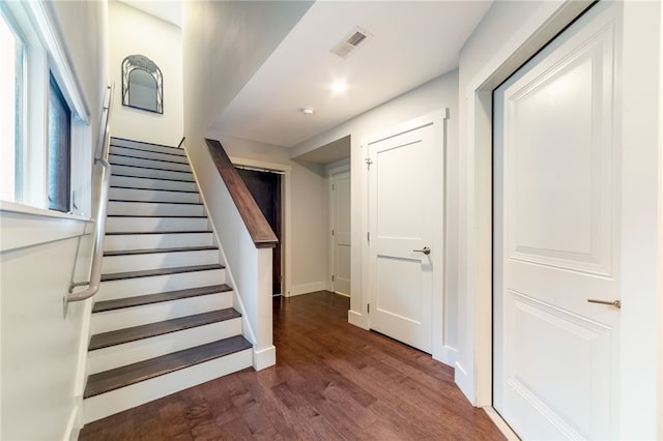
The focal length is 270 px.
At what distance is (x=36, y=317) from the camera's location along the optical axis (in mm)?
862

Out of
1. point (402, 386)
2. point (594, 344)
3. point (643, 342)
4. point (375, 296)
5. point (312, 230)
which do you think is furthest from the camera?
point (312, 230)

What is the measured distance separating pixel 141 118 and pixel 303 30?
4.62 metres

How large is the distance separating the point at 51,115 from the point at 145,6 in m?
5.09

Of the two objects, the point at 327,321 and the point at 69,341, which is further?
the point at 327,321

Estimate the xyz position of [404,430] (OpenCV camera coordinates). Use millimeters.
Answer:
(391, 1124, 1437)

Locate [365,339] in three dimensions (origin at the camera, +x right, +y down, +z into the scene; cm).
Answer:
(32, 114, 259)

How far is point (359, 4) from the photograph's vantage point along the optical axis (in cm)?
140

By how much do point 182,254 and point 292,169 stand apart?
2.06 m

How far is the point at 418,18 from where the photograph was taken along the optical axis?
150 cm

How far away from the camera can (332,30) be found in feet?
5.20

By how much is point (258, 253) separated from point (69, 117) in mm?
1530

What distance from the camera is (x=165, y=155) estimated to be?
4.09 meters

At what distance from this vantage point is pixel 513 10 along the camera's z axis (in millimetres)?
1290

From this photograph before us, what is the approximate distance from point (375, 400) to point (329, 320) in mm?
1423

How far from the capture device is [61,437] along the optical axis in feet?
3.71

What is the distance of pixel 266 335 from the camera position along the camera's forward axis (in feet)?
6.72

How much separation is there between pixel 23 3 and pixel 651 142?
7.06 ft

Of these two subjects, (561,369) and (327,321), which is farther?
(327,321)

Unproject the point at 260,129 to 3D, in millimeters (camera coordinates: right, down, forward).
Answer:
(-862, -1102, 3260)

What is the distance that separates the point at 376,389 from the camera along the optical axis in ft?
5.85

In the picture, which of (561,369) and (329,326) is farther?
(329,326)

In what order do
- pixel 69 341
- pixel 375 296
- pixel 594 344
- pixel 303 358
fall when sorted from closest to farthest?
pixel 594 344 → pixel 69 341 → pixel 303 358 → pixel 375 296
